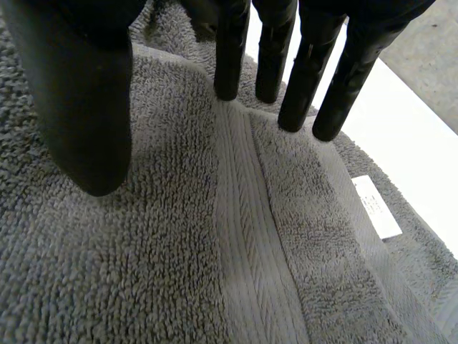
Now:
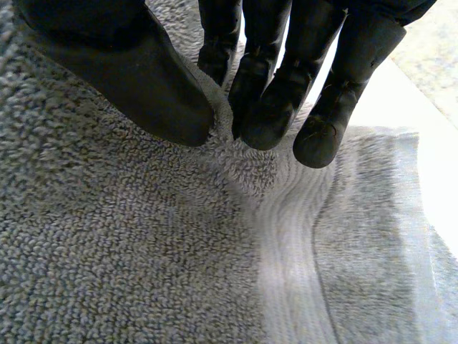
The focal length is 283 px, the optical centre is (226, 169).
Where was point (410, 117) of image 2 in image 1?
[375, 88]
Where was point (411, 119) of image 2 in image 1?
[376, 89]
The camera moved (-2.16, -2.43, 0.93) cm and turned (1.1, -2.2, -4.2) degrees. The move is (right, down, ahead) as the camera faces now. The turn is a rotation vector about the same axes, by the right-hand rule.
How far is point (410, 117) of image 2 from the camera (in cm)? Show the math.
Same point in image 1: (375, 88)
Lens distortion: small
Without the rotation = (375, 88) rotated by (-1.1, 2.2, 4.2) degrees = (394, 104)
Disparity in x = 394 − 410 = -16 px
Pixels from centre = 394 − 226 = 168 px
Depth = (focal length × move right − pixels from centre × move ahead) / disparity = (283 × (-2.16) − 168 × 0.93) / (-16) = (-611.28 − 156.24) / (-16) = -767.52 / (-16) = 48.0 cm
